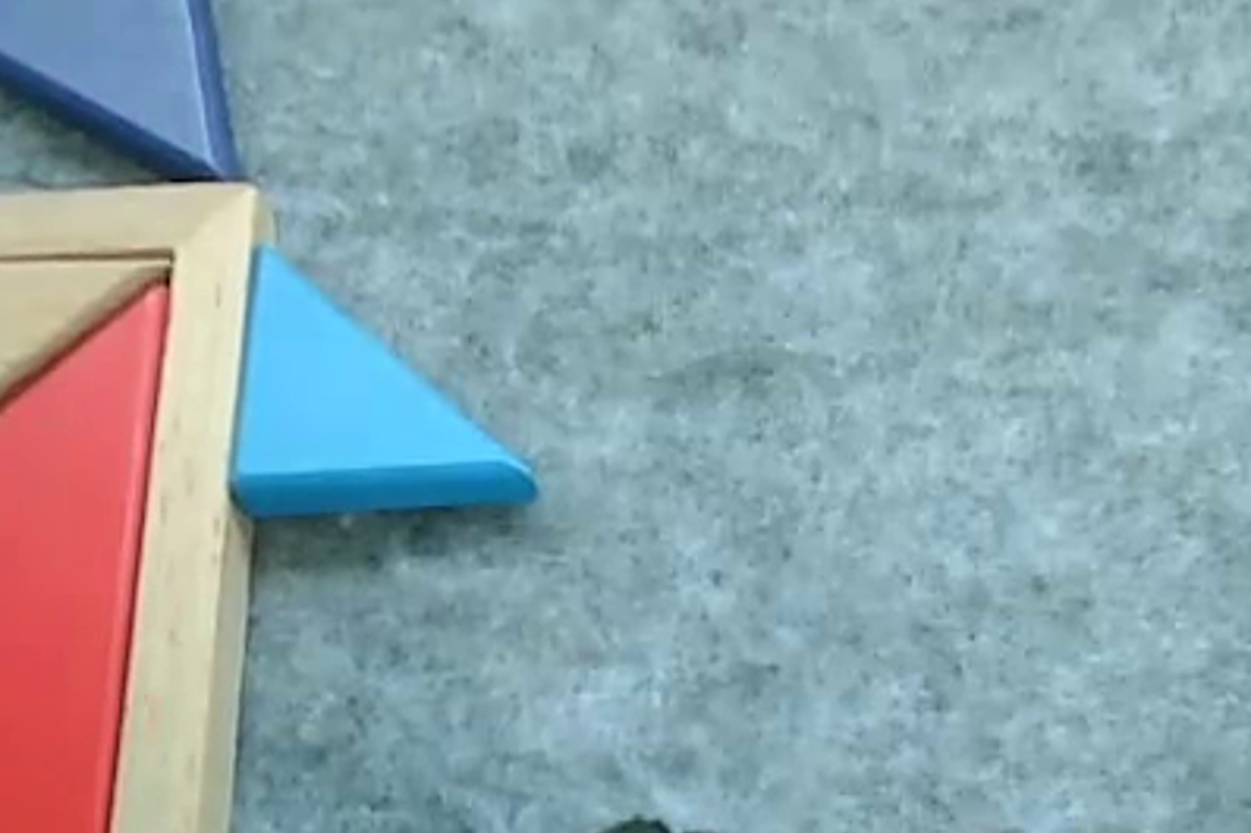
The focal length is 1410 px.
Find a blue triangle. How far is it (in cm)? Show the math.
Location: (341, 429)
Endpoints: (278, 513), (404, 364)
Span in the image = sqrt((404 - 278)^2 + (513 - 364)^2) = 195 px
True span: about 2.3 cm
Depth = focal length * true span / span in the image = 1410 * 2.3 / 195 = 16.6 cm
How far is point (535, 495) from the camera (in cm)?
16.5
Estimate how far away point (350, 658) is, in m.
0.163
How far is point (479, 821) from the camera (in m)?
0.155
